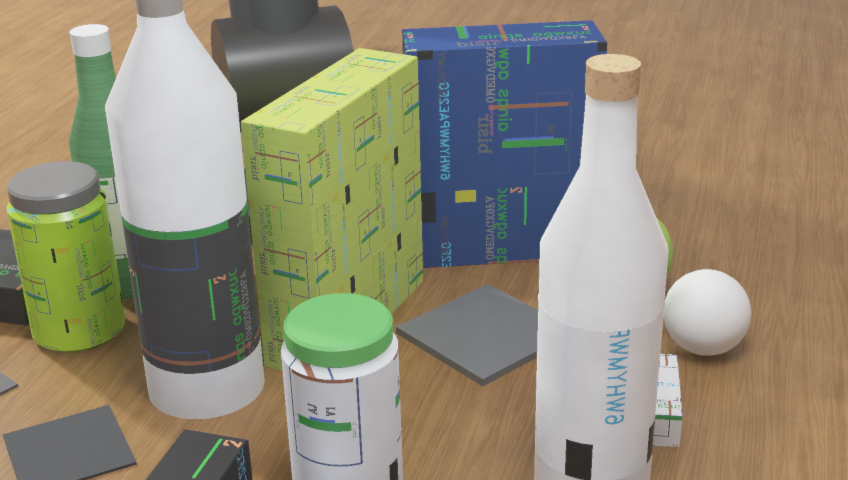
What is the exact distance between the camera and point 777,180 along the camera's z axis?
4.089ft

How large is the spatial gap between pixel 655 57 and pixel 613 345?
36.36 inches

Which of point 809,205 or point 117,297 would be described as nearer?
point 117,297

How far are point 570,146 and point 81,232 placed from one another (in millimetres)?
411

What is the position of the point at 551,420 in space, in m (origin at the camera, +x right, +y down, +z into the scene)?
(0.079, 0.112, 0.768)

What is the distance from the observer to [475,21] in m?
1.73

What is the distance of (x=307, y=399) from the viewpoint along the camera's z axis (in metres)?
0.75

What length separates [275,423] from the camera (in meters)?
0.90

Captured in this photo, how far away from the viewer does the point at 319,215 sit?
88.7cm

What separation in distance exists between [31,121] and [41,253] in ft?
1.76

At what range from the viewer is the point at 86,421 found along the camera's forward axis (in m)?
0.90

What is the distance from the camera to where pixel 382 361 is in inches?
29.41

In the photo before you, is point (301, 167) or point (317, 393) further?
point (301, 167)

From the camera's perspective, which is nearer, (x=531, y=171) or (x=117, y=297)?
(x=117, y=297)

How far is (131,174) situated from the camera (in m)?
0.82

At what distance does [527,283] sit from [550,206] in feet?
0.23

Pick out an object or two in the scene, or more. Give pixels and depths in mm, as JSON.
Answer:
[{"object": "ball", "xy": [707, 312], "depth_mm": 926}, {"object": "box", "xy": [336, 189], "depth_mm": 903}]

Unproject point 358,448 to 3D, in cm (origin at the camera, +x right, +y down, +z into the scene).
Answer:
(-4.0, 12.9, 76.0)
